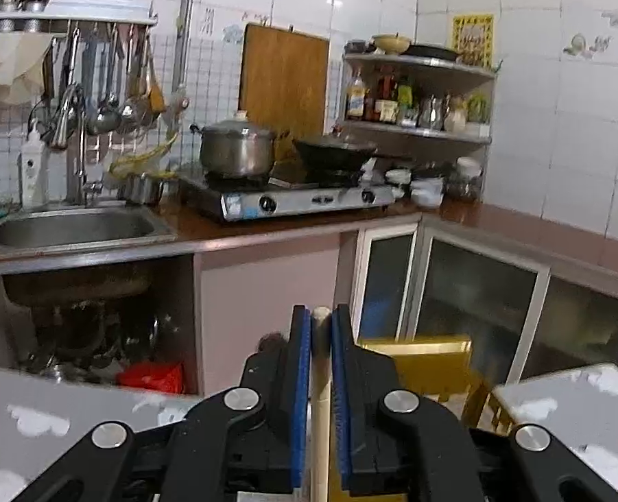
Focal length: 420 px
1. The spot at column 273, row 439 is how far from the camera?
roughly 2.8 inches
2. From this vantage point, how far off is the spot at column 166, row 371?
roughly 49.2 inches
3. I need to know: is the spot at column 35, row 214 over 70 inches from the camera? Reply YES or NO.
NO
4. Depth of the spot at column 99, row 3 from the viewer?
roughly 43.8 inches
5. What's the camera's distance to the spot at column 86, row 171?
roughly 49.8 inches
6. how far away is the spot at column 177, row 391 from the camera in this shot
roughly 48.1 inches
7. Straight-line distance, the spot at column 99, row 3 to the spot at column 166, row 371?
roughly 48.3 inches
8. Find the real distance, not the image one, between the spot at column 38, row 160 and the spot at column 35, row 214.
roughly 7.4 inches
